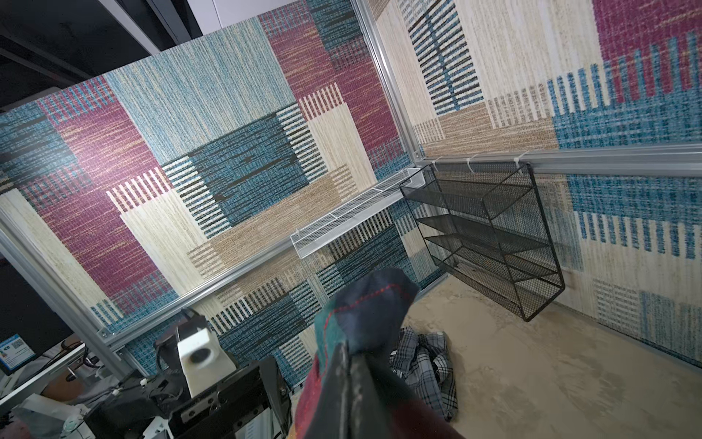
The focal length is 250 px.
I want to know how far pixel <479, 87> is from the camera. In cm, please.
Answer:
approximately 53.2 cm
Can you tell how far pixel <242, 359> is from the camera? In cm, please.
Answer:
approximately 78.1 cm
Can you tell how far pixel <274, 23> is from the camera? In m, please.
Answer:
approximately 0.670 m
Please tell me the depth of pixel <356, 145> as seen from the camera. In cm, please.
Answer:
approximately 79.6 cm
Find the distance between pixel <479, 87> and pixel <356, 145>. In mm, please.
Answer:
approximately 371 mm
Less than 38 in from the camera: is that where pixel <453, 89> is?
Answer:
yes
